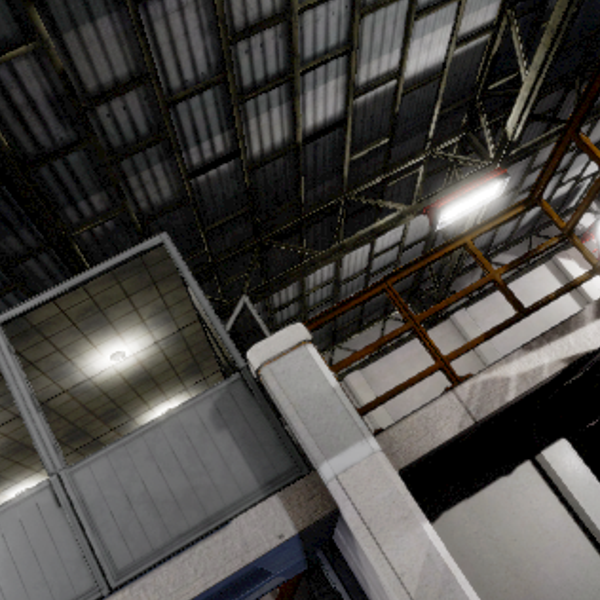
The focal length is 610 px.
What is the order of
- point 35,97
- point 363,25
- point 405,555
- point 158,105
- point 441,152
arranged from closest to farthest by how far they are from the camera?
point 405,555
point 35,97
point 158,105
point 363,25
point 441,152

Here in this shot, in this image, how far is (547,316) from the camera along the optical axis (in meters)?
18.9

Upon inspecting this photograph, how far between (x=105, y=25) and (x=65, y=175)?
6.64 ft

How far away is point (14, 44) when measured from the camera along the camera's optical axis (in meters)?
6.37

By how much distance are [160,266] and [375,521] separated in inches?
145

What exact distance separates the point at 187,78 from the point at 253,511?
5.36 meters

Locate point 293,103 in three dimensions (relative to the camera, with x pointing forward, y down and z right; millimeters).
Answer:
(9207, -2792, -89)

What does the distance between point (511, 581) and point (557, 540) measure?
914 millimetres

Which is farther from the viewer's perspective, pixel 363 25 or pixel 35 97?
pixel 363 25

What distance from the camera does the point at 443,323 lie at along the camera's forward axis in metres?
18.9

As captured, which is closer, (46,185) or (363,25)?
(46,185)

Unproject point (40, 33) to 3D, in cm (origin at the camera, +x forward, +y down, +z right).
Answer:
(635, -258, -255)

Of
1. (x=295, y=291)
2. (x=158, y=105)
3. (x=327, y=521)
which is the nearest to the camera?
(x=327, y=521)

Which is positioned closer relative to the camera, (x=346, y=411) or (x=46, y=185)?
(x=346, y=411)

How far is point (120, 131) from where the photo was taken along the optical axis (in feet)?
26.0

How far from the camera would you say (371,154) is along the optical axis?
11.5 m

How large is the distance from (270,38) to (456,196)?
4.88 m

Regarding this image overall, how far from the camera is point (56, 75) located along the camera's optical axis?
22.5 ft

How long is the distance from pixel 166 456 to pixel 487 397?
305 centimetres

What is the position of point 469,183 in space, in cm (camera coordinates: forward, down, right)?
(1180, -214, 323)

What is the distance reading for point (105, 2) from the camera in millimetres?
6555

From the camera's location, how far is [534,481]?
28.7ft

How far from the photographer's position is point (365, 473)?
5.07m
